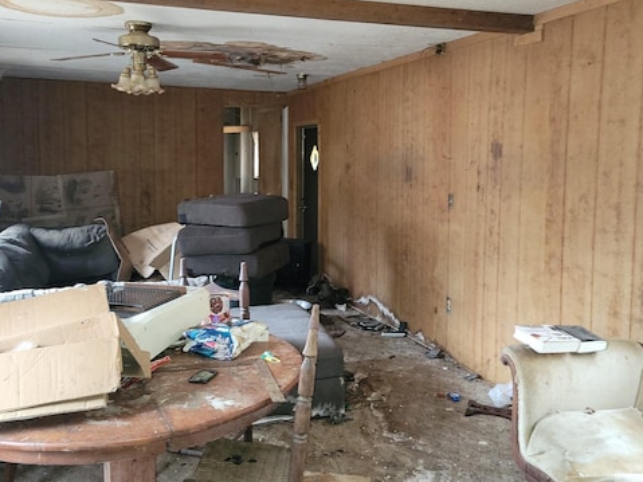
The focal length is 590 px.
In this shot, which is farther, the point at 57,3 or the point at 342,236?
the point at 342,236

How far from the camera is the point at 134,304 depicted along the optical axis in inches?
90.0

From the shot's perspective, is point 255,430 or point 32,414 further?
point 255,430

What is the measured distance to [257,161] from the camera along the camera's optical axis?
895cm

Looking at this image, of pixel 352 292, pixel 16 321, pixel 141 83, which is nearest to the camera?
pixel 16 321

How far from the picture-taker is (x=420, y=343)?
4.82 metres

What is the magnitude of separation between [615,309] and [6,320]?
2.73 metres

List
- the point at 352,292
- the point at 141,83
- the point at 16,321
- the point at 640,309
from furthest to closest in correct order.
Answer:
the point at 352,292
the point at 141,83
the point at 640,309
the point at 16,321

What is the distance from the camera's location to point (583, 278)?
3214mm

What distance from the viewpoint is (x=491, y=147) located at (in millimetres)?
3885

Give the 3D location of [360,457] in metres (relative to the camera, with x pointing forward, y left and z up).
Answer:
(3.05, -0.20, -1.10)

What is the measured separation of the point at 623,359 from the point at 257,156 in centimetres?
684

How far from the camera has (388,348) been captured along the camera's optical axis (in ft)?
15.6

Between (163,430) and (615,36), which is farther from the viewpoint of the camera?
(615,36)

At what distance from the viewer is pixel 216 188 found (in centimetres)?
761

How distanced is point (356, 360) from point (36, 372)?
3.06 m

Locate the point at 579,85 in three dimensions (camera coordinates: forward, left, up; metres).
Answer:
(3.19, -1.39, 0.84)

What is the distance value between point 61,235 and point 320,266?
9.38ft

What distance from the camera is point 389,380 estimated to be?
13.4 ft

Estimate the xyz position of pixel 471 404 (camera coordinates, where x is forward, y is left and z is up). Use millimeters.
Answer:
(3586, -901, -980)

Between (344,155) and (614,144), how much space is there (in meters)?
3.47

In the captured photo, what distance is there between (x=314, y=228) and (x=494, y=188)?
3.72 meters

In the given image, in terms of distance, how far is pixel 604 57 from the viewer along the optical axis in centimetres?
301
